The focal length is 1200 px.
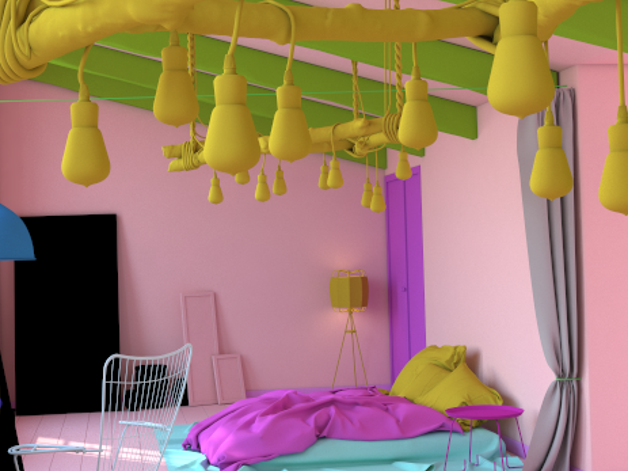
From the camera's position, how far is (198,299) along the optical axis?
45.2 feet

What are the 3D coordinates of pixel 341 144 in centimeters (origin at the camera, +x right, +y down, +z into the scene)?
(19, -65, 865)

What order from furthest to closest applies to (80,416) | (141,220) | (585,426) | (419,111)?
(141,220), (80,416), (585,426), (419,111)

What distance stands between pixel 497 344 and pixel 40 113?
20.4ft

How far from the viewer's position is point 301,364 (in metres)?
14.1

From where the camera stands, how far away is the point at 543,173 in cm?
285

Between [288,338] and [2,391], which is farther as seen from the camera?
[288,338]

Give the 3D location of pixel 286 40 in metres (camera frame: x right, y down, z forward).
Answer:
(-0.06, -0.46, 2.80)

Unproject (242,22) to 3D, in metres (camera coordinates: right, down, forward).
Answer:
(-0.16, -0.49, 2.74)

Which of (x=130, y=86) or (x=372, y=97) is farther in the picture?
(x=130, y=86)

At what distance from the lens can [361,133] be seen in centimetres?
738

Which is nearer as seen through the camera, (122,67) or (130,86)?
(122,67)

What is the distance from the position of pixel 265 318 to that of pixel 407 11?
36.6ft

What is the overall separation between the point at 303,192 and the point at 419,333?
2337 mm

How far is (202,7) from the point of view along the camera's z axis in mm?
2710

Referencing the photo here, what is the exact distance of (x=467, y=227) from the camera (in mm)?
11028

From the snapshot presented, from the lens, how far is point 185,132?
1390 centimetres

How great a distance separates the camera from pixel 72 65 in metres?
11.9

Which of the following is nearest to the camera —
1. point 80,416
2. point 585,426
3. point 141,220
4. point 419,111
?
point 419,111

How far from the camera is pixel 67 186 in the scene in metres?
13.7

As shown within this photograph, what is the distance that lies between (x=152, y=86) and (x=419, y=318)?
3.74 m

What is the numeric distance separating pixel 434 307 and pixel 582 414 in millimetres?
3888

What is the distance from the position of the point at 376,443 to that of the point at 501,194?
2.31 metres
